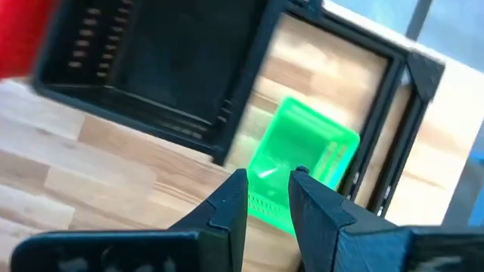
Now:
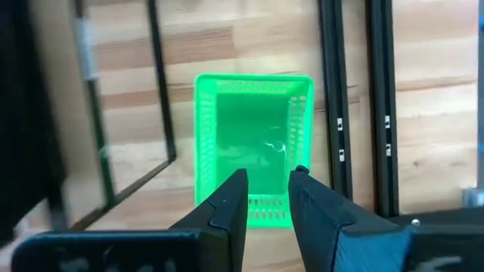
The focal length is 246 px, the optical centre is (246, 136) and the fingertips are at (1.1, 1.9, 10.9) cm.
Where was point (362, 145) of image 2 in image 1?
[363, 198]
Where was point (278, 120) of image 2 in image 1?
[315, 154]
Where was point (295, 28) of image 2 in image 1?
[355, 96]
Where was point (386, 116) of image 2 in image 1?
[388, 186]
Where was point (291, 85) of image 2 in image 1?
[341, 133]
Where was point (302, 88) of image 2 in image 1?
[347, 140]
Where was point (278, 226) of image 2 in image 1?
[288, 229]
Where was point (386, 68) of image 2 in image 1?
[403, 154]
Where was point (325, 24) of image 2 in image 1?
[378, 104]
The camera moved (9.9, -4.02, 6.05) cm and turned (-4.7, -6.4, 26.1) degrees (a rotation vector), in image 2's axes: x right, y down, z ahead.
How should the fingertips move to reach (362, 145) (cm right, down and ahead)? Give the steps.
Match in image 1: (363, 198)
Lens distortion: small
With the camera's turn undone = (363, 198) rotated by (4.7, 6.4, -26.1) degrees = (409, 114)
Shift in x = 409 - 362 = 47 px
Pixels from centre = 409 - 246 = 163 px
Depth = (focal length * move right - pixels from centre * move ahead) / shift = (246 * 9.9 - 163 * 6.05) / 47 = (2435.4 - 986.15) / 47 = 1449.25 / 47 = 30.8 cm
Right of the camera = (x - centre x) * depth / focal length = (362 - 246) * 30.8 / 246 = 14.5 cm
Down from the camera = (y - centre y) * depth / focal length = (145 - 136) * 30.8 / 246 = 1.1 cm
Offset = (right, down, depth) - fingertips = (14.5, 1.1, 30.8) - (1.1, 1.9, 10.9) = (13.4, -0.8, 19.9) cm
Between the fingers? no
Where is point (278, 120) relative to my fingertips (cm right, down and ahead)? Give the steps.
Match in image 1: (315, 154)
Lens distortion: small
With the camera's turn undone = (315, 154) rotated by (4.7, 6.4, -26.1) degrees = (341, 95)
Shift in x = 341 - 278 = 63 px
Pixels from centre = 341 - 246 = 95 px
Depth = (focal length * move right - pixels from centre * move ahead) / shift = (246 * 9.9 - 95 * 6.05) / 63 = (2435.4 - 574.75) / 63 = 1860.65 / 63 = 29.5 cm
Right of the camera = (x - centre x) * depth / focal length = (278 - 246) * 29.5 / 246 = 3.8 cm
Down from the camera = (y - centre y) * depth / focal length = (120 - 136) * 29.5 / 246 = -1.9 cm
Offset = (right, down, depth) - fingertips = (3.8, -1.9, 29.5) - (1.1, 1.9, 10.9) = (2.7, -3.8, 18.6) cm
Between the fingers? no
